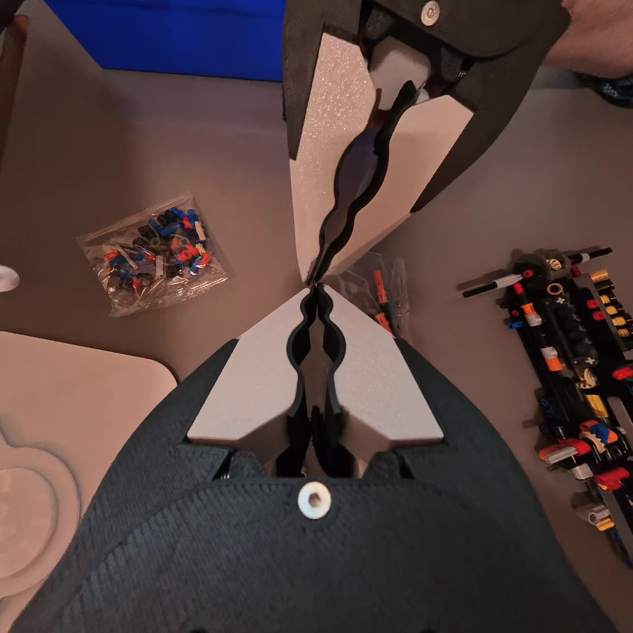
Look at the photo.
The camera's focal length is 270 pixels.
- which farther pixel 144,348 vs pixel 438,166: pixel 144,348
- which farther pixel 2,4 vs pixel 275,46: pixel 2,4
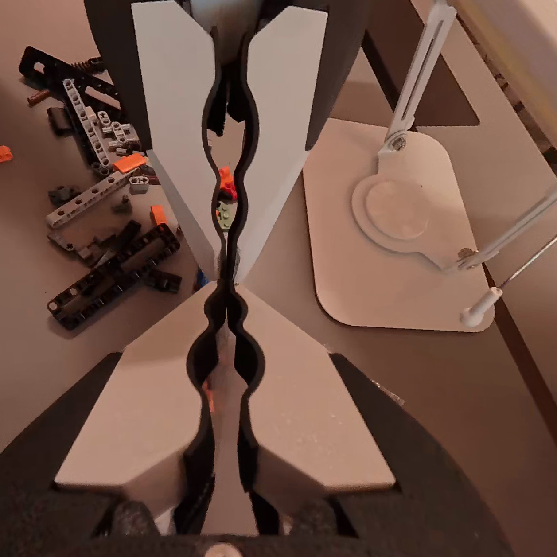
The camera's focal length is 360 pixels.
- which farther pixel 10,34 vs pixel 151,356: pixel 10,34
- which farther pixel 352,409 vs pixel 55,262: pixel 55,262
